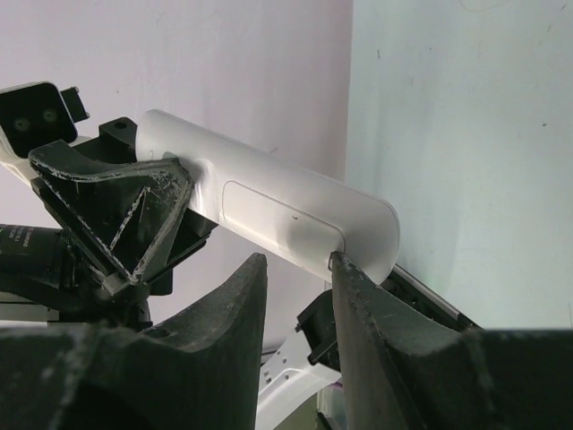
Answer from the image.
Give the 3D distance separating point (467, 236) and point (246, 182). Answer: about 30.8 cm
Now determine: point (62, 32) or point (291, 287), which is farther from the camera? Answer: point (291, 287)
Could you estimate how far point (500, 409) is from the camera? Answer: about 3.0 cm
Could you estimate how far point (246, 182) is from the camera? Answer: about 16.3 cm
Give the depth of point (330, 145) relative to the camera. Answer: about 70.7 cm
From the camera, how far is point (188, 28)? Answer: about 58.3 cm
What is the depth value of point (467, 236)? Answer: about 39.0 cm
